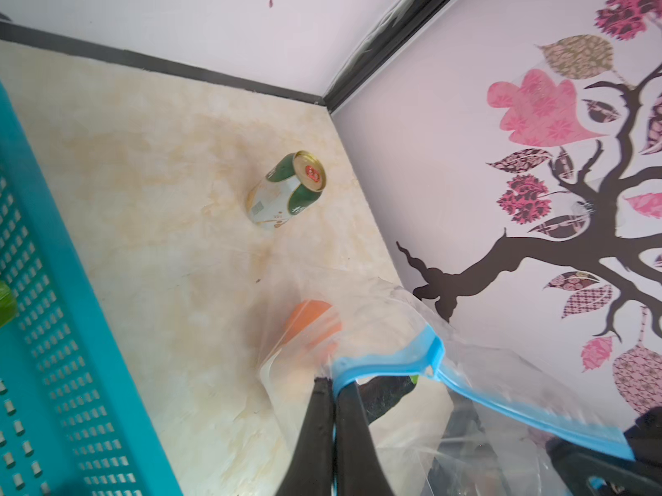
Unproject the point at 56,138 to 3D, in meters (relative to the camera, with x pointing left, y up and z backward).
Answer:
(0.270, 0.101, -0.269)

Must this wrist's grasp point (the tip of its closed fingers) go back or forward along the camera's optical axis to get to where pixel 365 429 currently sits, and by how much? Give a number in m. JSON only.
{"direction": "back", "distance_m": 0.025}

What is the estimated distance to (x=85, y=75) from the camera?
0.30m

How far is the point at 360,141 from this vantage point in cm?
68.7

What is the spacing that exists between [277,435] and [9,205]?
0.31 metres

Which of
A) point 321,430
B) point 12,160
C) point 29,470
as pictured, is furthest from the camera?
point 29,470

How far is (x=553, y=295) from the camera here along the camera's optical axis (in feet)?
1.71

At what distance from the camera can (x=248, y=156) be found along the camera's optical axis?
1.418 feet

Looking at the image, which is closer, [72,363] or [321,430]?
[321,430]

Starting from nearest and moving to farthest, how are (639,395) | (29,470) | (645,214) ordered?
(29,470), (645,214), (639,395)

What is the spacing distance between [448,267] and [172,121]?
580 millimetres

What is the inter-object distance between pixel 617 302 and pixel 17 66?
33.63 inches

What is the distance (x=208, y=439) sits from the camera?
11.23 inches

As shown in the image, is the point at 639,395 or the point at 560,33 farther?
the point at 639,395

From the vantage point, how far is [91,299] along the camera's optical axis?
170 millimetres

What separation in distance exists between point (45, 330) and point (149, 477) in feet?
0.37

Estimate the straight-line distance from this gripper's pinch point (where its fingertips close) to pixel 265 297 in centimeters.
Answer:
29.7

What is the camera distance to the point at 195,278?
1.059ft

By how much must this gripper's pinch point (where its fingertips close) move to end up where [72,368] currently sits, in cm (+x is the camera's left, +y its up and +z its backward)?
(16.5, -2.5, -8.5)

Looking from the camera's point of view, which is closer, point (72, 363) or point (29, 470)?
point (72, 363)

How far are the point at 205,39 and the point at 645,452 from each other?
0.59 metres

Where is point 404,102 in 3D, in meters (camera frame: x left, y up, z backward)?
(-0.162, 0.302, -0.604)

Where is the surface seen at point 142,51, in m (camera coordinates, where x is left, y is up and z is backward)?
(0.265, 0.258, -0.379)

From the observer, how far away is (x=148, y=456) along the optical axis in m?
0.17

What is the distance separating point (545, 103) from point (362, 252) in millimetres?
398

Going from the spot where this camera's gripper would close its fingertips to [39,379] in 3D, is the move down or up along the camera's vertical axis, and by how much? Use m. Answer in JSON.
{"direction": "down", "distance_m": 0.043}

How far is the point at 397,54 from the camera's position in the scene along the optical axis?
23.15 inches
